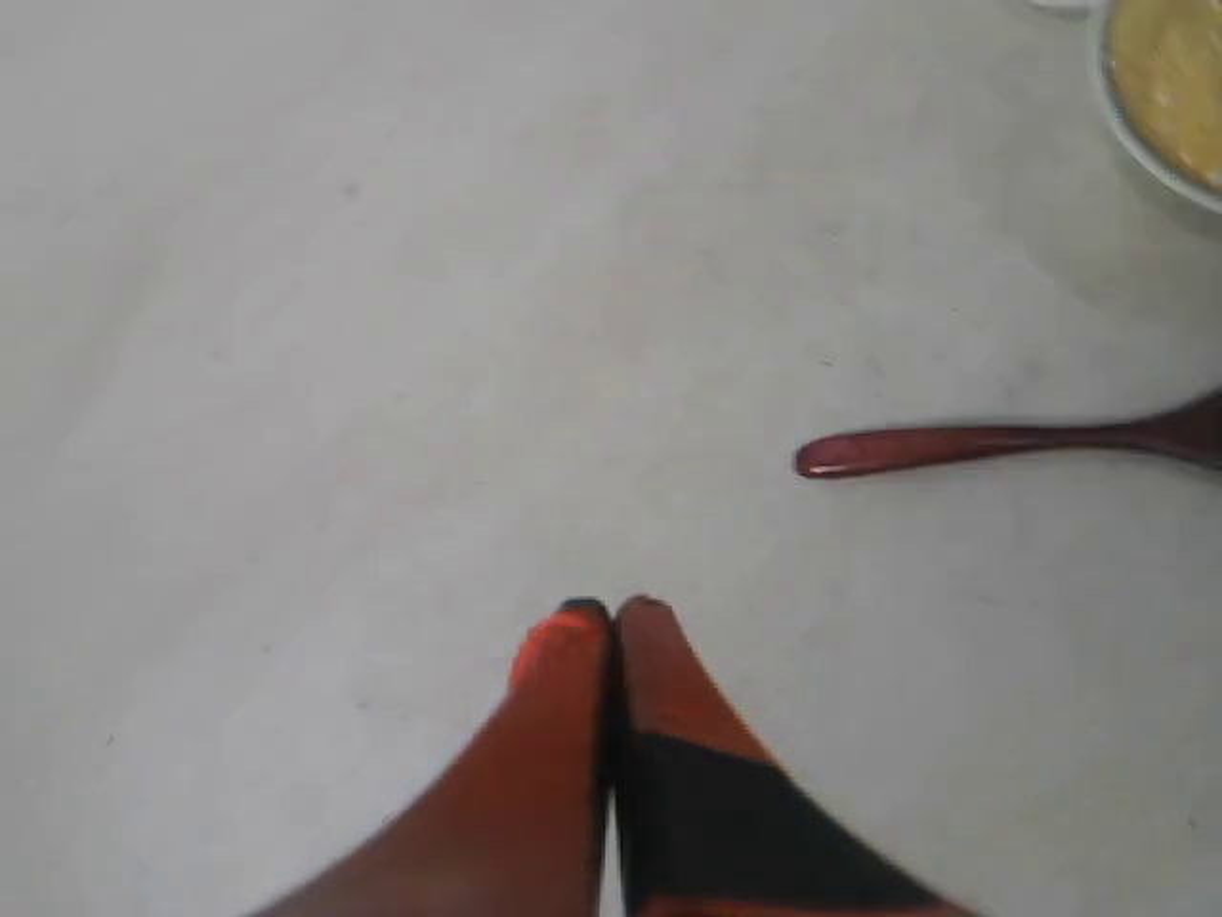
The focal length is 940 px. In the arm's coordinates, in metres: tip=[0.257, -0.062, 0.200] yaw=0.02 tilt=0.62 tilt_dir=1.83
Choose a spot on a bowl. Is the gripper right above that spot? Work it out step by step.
Bowl: at (1159, 86)
Spot straight below the gripper: (713, 656)
Gap right in the image ≈ 0.145 m
Gap up in the image ≈ 0.174 m
Image right, in the arm's axes = (cos(yaw), sin(yaw)) = (cos(0.02), sin(0.02)) = (1.000, 0.020)
Image up, in the arm's axes = (-sin(yaw), cos(yaw)) = (-0.020, 1.000)
Move = gap right × image right + gap up × image up = 0.145 × (1.000, 0.020) + 0.174 × (-0.020, 1.000) = (0.142, 0.177) m
Goal = tip + move = (0.257, -0.062) + (0.142, 0.177) = (0.399, 0.115) m
Distance to move = √(0.142² + 0.177²) = 0.227 m
Lined up (within 0.02 m)? 0.227 ≥ 0.02, so no
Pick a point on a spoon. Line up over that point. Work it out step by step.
Spoon: at (1012, 446)
Spot straight below the gripper: (713, 656)
Gap right in the image ≈ 0.101 m
Gap up in the image ≈ 0.069 m
Image right, in the arm's axes = (cos(yaw), sin(yaw)) = (cos(0.02), sin(0.02)) = (1.000, 0.020)
Image up, in the arm's axes = (-sin(yaw), cos(yaw)) = (-0.020, 1.000)
Move = gap right × image right + gap up × image up = 0.101 × (1.000, 0.020) + 0.069 × (-0.020, 1.000) = (0.100, 0.071) m
Goal = tip + move = (0.257, -0.062) + (0.100, 0.071) = (0.357, 0.009) m
Distance to move = √(0.100² + 0.071²) = 0.123 m
Lined up already (within 0.02 m)? 0.123 ≥ 0.02, so no
